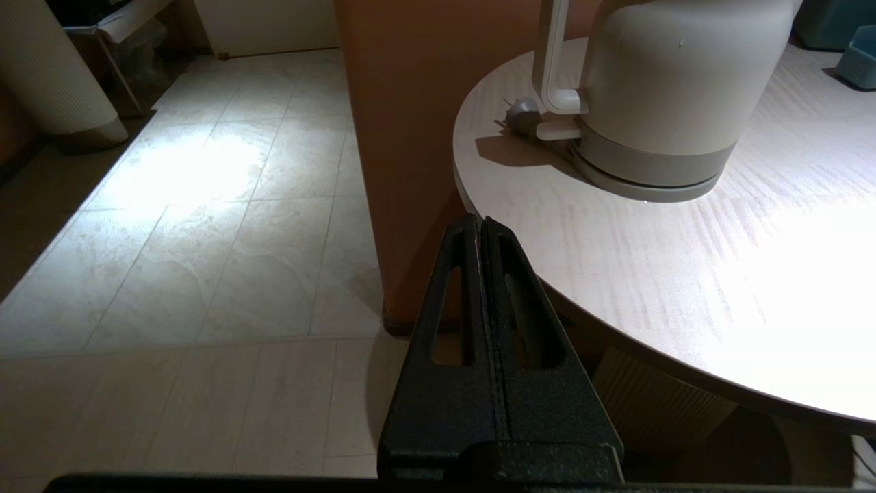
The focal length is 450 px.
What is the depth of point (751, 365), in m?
0.28
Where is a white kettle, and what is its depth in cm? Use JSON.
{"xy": [682, 53], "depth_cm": 31.6}
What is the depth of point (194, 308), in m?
1.34
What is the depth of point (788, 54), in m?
0.64
